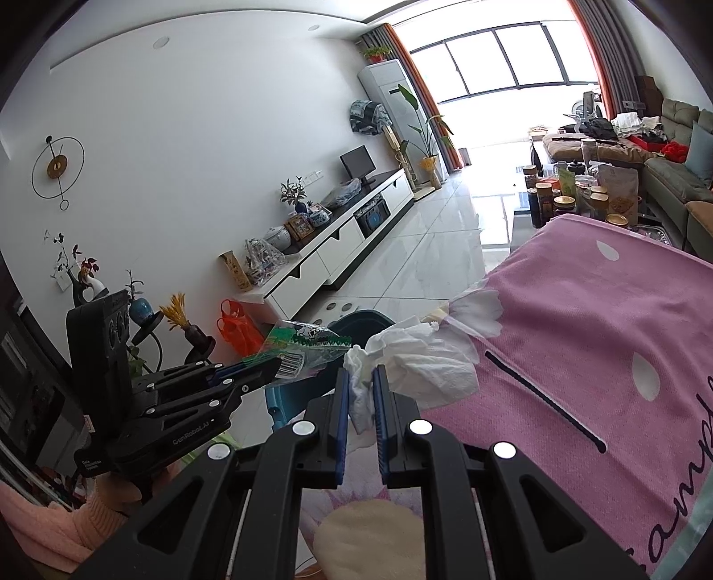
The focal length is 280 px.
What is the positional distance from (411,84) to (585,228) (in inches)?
131.87

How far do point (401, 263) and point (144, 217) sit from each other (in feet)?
5.61

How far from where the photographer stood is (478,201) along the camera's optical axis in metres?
2.14

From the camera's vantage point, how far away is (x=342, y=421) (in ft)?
0.28

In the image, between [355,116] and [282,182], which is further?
[355,116]

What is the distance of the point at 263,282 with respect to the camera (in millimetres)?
1625

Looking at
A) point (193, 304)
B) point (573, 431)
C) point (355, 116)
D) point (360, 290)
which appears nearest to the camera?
point (573, 431)

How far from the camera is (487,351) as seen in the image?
18.9 cm

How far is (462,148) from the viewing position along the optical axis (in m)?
3.02

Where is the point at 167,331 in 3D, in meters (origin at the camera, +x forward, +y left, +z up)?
(1.308, 1.114, -0.126)

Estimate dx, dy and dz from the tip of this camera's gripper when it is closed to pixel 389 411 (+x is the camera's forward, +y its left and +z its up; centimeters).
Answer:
(-4.1, -0.9, 0.2)

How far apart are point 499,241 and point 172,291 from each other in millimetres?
2067

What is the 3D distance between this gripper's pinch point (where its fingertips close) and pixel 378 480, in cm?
7.7

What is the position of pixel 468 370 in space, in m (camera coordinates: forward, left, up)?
(0.125, -0.054, -0.030)

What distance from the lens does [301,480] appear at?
0.07 meters

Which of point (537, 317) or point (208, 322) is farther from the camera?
point (208, 322)

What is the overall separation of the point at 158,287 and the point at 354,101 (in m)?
2.67

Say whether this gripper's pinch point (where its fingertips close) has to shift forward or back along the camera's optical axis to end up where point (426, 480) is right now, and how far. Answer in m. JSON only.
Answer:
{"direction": "back", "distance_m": 0.066}

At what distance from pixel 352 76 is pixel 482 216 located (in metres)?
2.26

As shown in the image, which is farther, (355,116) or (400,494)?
(355,116)

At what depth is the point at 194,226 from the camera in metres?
1.43

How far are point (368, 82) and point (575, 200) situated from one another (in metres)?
2.89

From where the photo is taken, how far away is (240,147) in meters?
1.58

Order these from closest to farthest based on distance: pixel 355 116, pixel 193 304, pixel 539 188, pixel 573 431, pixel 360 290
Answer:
pixel 573 431, pixel 539 188, pixel 193 304, pixel 360 290, pixel 355 116

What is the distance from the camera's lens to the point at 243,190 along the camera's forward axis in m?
1.65

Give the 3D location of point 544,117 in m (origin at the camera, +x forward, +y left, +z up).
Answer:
(2.579, -2.735, 2.829)

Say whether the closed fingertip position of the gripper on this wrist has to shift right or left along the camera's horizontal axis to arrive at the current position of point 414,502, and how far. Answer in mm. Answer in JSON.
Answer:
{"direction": "right", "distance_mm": 31}
